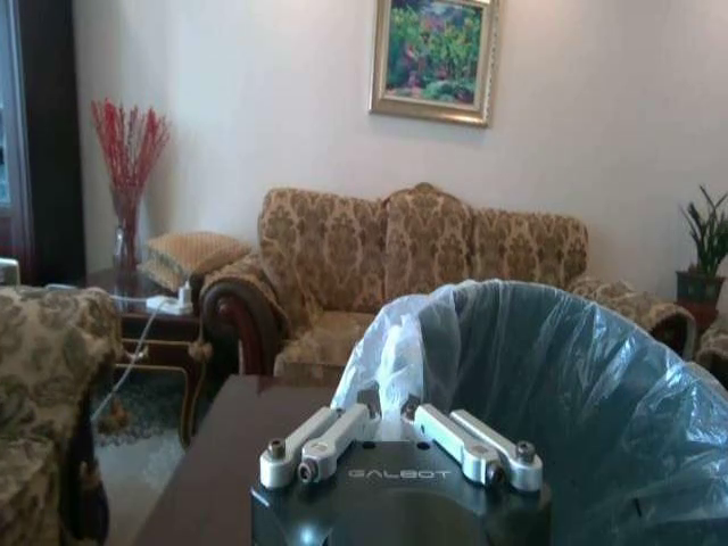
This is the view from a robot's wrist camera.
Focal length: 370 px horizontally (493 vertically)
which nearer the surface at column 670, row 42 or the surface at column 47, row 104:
The surface at column 47, row 104.
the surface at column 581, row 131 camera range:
2.6 meters.
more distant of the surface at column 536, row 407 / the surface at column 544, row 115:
The surface at column 544, row 115.
